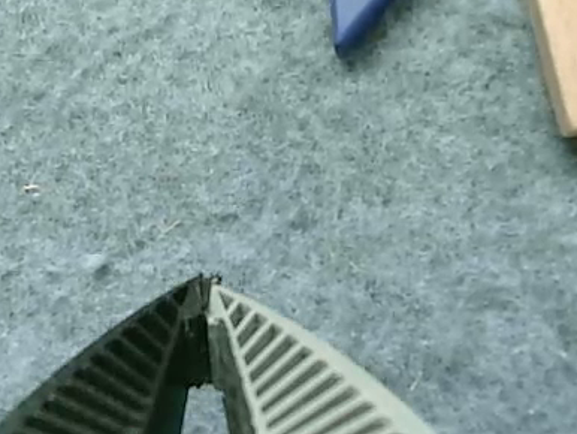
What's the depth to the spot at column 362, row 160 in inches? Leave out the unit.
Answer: 5.5
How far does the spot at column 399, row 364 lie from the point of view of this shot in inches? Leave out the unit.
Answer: 5.3
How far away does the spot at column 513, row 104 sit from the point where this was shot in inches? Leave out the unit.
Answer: 5.3
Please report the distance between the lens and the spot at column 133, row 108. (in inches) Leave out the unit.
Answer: 5.9
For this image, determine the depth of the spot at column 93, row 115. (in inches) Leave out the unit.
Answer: 6.0
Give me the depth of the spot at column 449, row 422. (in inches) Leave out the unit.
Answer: 5.2
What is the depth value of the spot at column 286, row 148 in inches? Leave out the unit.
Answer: 5.7
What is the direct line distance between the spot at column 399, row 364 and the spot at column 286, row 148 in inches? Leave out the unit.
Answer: 1.9
